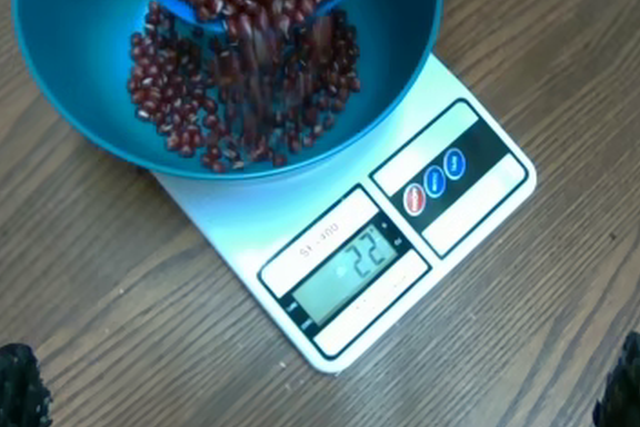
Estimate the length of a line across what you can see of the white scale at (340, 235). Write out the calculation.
True size ≈ 15.1 cm
Edges: (242, 279), (468, 91)
Size in pixels = √((468 - 242)² + (279 - 91)²) = 294 px
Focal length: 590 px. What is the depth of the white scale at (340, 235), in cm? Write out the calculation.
Depth = focal length · true size / size in pixels = 590 · 15.1 / 294 = 30.3 cm
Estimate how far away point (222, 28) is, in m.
0.201
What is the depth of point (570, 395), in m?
0.291
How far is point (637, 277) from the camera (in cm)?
31.1
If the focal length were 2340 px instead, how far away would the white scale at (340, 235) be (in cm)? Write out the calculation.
Depth = focal length · true size / size in pixels = 2340 · 15.1 / 294 = 120.2 cm
